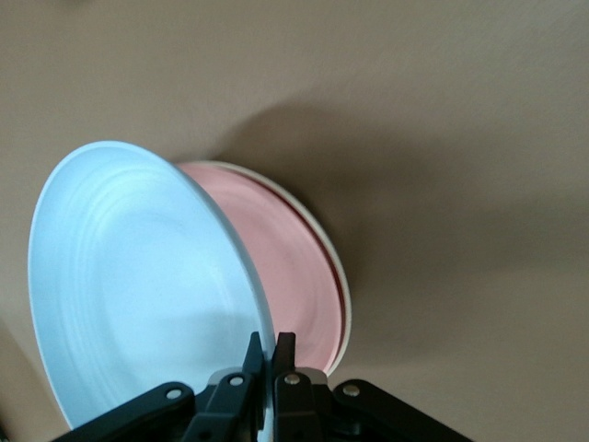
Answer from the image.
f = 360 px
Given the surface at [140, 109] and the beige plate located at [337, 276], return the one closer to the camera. The beige plate located at [337, 276]
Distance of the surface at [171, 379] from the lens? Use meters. About 0.233 m
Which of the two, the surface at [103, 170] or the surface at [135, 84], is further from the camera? The surface at [135, 84]
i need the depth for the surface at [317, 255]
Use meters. About 0.228 m
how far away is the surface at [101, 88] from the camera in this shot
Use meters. About 0.291 m
